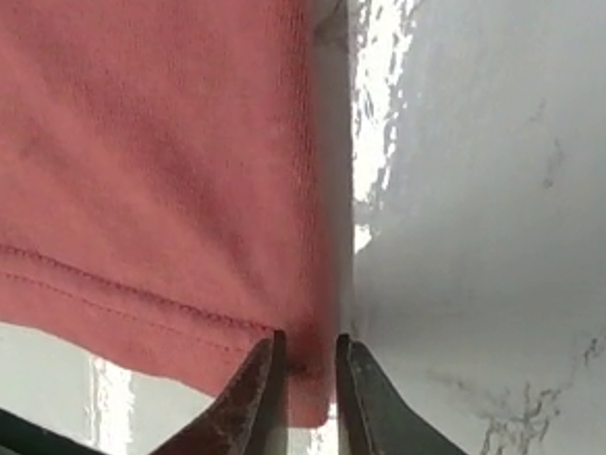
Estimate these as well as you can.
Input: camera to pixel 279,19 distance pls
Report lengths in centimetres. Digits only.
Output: 13.7
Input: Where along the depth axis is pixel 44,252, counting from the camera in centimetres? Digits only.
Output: 18.0
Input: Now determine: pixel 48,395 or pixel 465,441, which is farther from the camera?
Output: pixel 48,395
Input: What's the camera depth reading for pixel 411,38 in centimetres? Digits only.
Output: 13.1
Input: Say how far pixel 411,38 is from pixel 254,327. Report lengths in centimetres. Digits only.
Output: 6.3
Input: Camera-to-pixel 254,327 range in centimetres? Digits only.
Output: 15.9
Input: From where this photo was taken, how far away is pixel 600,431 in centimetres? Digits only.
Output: 14.0
